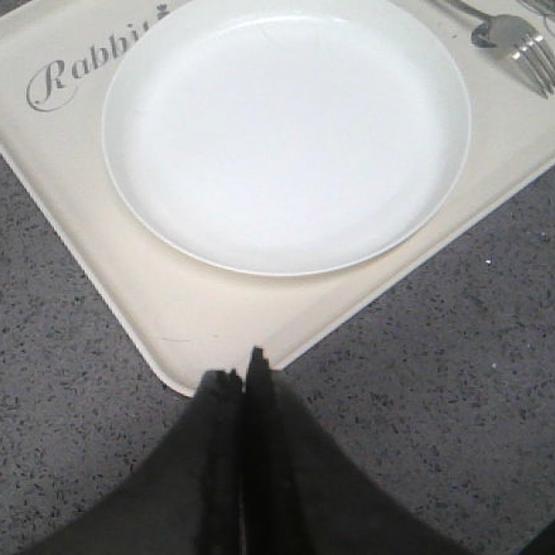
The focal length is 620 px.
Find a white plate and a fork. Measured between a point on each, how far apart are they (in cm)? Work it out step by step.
White plate: pixel (286, 138), depth: about 32.8 cm
Fork: pixel (507, 32), depth: about 35.0 cm
Difference across the image: about 14.0 cm
Depth difference = 35.0 - 32.8 = 2.2 cm
Total distance = sqrt(difference across the image^2 + depth difference^2) = sqrt(14.0^2 + 2.2^2) = 14.2 cm
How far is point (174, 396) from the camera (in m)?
0.28
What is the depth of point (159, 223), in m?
0.30
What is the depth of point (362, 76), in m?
0.34
